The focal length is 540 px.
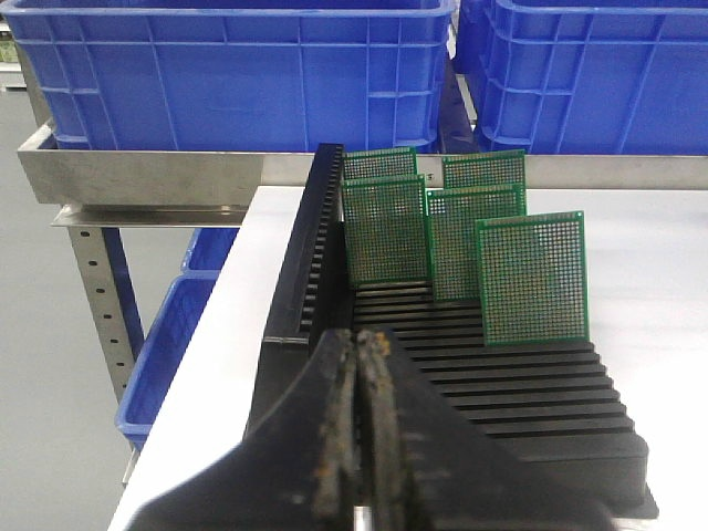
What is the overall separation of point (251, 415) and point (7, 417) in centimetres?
129.0

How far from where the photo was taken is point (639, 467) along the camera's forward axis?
0.252 m

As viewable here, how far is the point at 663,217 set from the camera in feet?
1.730

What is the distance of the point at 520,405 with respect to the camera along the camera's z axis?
0.933 feet

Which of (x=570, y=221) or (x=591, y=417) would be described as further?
(x=570, y=221)

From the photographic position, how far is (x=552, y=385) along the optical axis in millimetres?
292

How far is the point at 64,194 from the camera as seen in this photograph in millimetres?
617

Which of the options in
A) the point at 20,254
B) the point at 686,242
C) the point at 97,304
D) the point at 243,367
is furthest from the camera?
the point at 20,254

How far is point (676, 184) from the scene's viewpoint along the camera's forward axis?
0.586 m

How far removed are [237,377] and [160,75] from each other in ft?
1.096

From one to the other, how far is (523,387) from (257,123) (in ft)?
1.289

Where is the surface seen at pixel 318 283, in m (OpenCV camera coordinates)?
(-0.018, 0.021, 0.269)

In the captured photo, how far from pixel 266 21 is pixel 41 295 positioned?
1.473m

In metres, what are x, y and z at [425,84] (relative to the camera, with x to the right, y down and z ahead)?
(0.070, -0.155, 0.538)

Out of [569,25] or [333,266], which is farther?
[569,25]

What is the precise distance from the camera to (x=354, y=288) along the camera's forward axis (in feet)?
1.292

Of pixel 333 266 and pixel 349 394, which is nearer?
pixel 349 394

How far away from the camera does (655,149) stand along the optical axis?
0.578 meters

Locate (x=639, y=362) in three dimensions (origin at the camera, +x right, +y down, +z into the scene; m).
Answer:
(0.185, 0.079, 0.356)

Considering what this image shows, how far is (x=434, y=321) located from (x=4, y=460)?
118.9 centimetres

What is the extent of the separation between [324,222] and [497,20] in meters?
0.322

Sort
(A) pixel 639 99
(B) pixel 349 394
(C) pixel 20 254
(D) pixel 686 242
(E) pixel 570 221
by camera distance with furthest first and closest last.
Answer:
(C) pixel 20 254 > (A) pixel 639 99 > (D) pixel 686 242 > (E) pixel 570 221 > (B) pixel 349 394

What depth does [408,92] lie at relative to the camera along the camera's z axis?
0.542 meters
